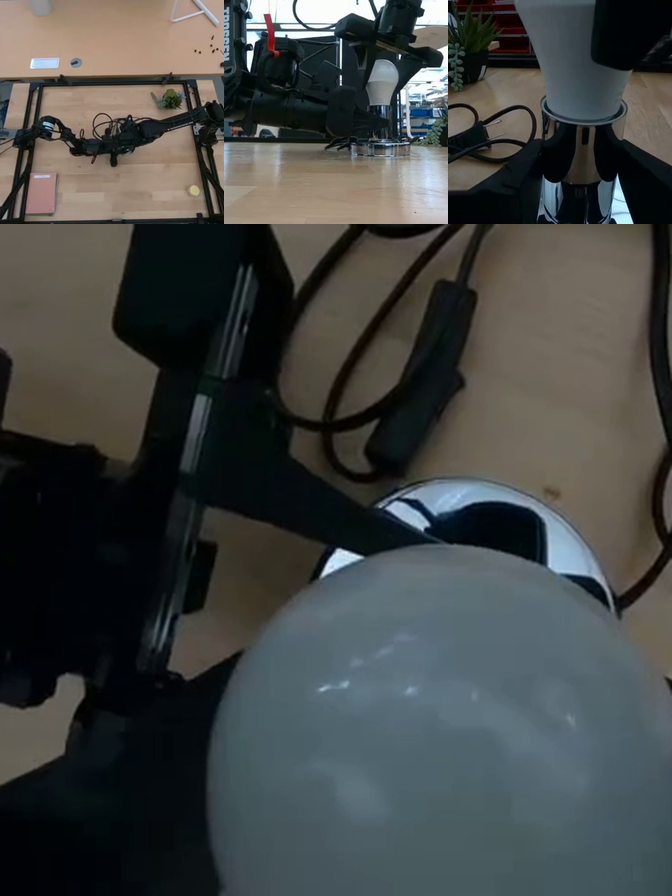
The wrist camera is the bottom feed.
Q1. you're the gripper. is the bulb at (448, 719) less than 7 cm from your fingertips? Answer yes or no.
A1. Yes.

